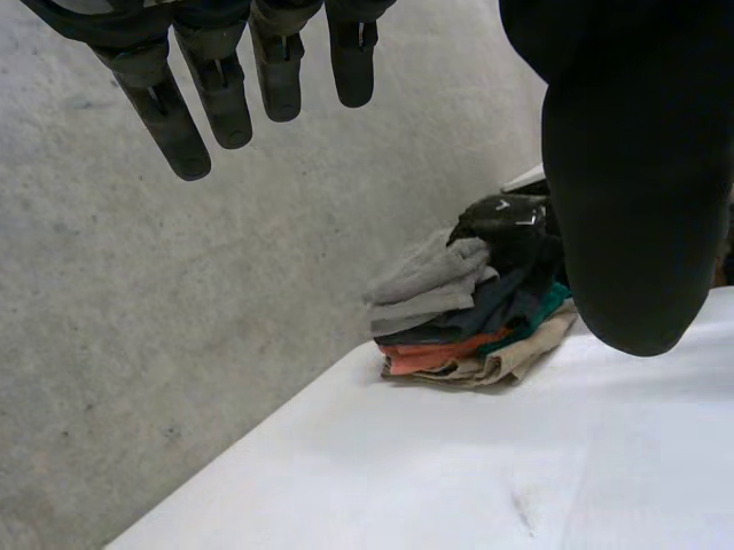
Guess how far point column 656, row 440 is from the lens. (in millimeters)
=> The distance from the camera to point column 656, row 440 is 371 mm.
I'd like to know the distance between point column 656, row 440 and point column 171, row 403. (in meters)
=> Point column 656, row 440 and point column 171, row 403 sit about 0.614 m from each other.
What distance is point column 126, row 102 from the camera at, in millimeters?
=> The depth of point column 126, row 102 is 705 mm.
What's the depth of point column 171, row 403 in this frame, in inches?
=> Point column 171, row 403 appears at a camera distance of 26.3 in.
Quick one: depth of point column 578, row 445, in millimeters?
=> In camera coordinates, point column 578, row 445 has a depth of 403 mm.
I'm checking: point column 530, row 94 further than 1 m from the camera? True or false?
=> true
